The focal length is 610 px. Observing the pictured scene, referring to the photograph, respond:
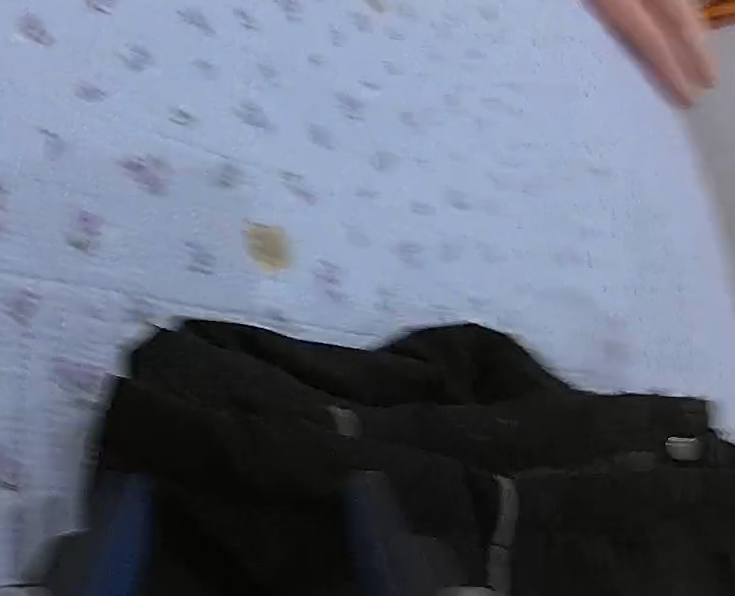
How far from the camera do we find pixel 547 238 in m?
0.448

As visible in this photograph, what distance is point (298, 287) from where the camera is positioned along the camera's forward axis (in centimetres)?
24.6

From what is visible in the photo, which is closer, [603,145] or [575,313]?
[575,313]

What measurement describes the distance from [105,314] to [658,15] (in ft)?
4.000

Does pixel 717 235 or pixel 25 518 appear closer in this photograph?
pixel 25 518

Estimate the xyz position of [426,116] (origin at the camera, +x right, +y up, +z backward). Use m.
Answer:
(0.040, 0.113, -0.369)

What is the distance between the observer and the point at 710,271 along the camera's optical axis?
104.0 cm

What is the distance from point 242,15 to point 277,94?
0.160 feet

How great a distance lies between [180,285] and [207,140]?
6.6 cm

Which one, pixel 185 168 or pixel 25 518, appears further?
pixel 185 168

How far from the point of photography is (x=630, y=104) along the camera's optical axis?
0.896 metres

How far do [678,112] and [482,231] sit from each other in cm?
131.1

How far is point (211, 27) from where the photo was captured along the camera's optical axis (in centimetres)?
25.6

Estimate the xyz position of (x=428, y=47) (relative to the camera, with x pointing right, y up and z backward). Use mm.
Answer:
(49, 177, -405)

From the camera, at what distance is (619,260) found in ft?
1.880

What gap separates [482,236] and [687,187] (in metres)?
0.945

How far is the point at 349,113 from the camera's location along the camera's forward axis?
30.9 centimetres

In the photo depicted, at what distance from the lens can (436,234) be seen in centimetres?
33.2

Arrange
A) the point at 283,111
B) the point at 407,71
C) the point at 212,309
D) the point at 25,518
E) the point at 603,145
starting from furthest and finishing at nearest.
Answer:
the point at 603,145 → the point at 407,71 → the point at 283,111 → the point at 212,309 → the point at 25,518

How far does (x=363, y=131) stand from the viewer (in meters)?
0.313

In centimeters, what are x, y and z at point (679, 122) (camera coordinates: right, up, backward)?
(78.7, 43.1, -131.6)

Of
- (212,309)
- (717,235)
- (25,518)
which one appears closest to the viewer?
(25,518)

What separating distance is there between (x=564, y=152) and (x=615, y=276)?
125mm
